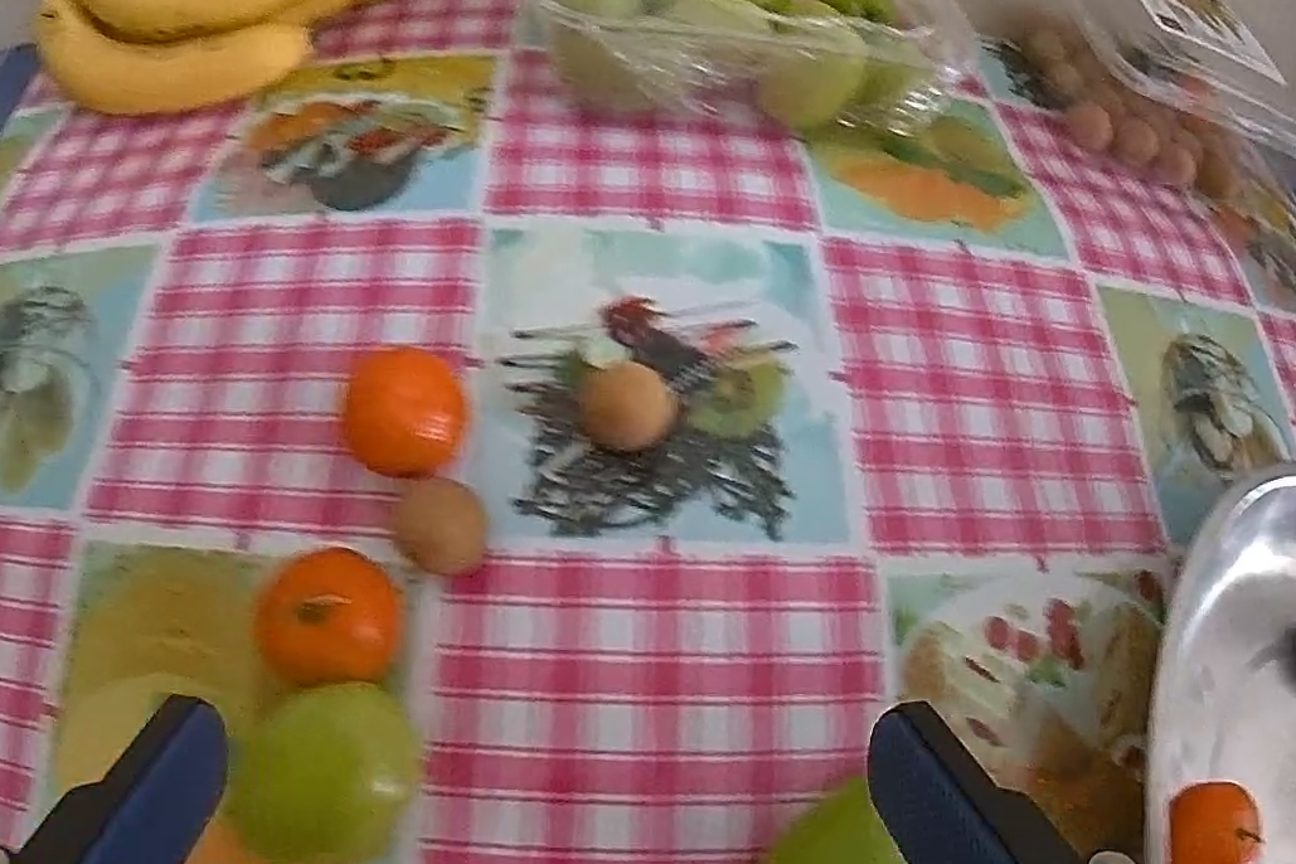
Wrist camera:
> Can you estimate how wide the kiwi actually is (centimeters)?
2.5 centimetres
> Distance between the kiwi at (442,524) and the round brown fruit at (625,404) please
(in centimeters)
6.1 centimetres
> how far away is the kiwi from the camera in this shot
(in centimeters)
19.9 centimetres
